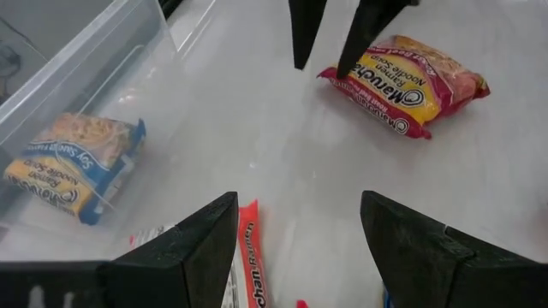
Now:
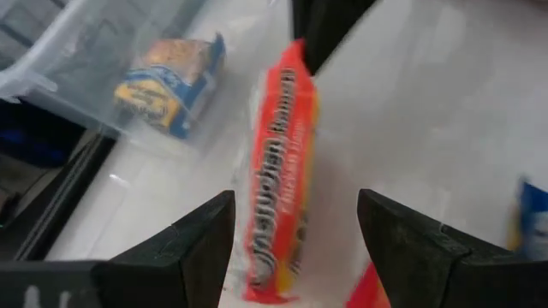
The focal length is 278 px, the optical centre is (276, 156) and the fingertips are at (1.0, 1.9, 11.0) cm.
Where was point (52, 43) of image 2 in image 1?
out of view
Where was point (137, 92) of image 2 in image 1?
[38, 171]
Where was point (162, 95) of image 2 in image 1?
[71, 177]
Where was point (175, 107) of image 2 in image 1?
[87, 191]
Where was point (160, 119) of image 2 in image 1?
[68, 204]
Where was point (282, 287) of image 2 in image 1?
out of view
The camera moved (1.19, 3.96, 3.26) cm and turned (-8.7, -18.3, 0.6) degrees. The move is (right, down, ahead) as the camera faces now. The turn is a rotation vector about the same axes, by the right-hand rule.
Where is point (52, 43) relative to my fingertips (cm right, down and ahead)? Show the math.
Same point in image 1: out of view, so can't triangulate
Estimated depth ≈ 14.2 cm
Right of the camera ≈ -11.6 cm
Down from the camera ≈ -5.9 cm
From the fingertips = (right, down, depth) - fingertips = (-11.6, -5.9, 14.2) - (1.0, 1.9, 11.0) = (-12.6, -7.8, 3.2) cm
Between the fingers? no
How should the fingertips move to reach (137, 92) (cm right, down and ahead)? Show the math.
Same point in image 1: (38, 171)
Lens distortion: small
With the camera's turn undone = (38, 171) rotated by (8.7, 18.3, -0.6) degrees = (162, 131)
Disparity in y = 131 - 92 = 39 px
Pixels from centre = 131 - 156 = -25 px
Depth = (focal length * move down - pixels from centre * move ahead) / disparity = (278 * 3.96 - (-25) * 3.26) / 39 = (1100.88 - (-81.5)) / 39 = 1182.38 / 39 = 30.3 cm
Right of the camera = (x - centre x) * depth / focal length = (137 - 276) * 30.3 / 278 = -15.1 cm
Down from the camera = (y - centre y) * depth / focal length = (92 - 156) * 30.3 / 278 = -7.0 cm
From the fingertips = (right, down, depth) - fingertips = (-15.1, -7.0, 30.3) - (1.0, 1.9, 11.0) = (-16.1, -8.9, 19.3) cm
Between the fingers? no
